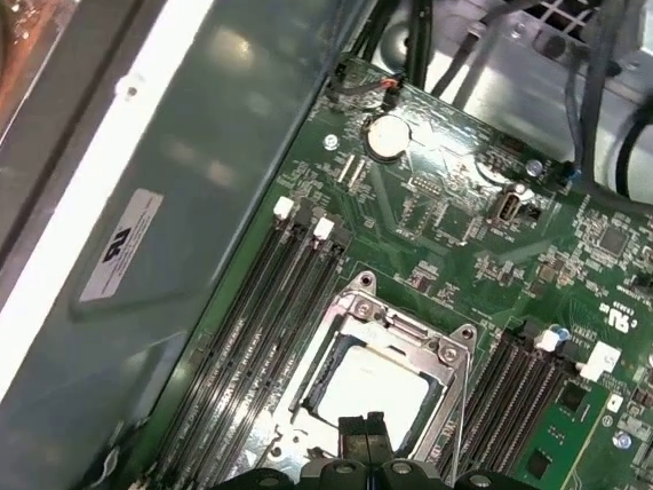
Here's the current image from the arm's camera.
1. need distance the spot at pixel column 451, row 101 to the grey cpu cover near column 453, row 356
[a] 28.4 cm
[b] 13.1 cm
[b] 13.1 cm
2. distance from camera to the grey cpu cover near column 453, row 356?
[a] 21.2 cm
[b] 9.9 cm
[a] 21.2 cm
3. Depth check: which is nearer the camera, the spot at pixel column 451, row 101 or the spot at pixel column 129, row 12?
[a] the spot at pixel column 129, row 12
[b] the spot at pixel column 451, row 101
[a] the spot at pixel column 129, row 12
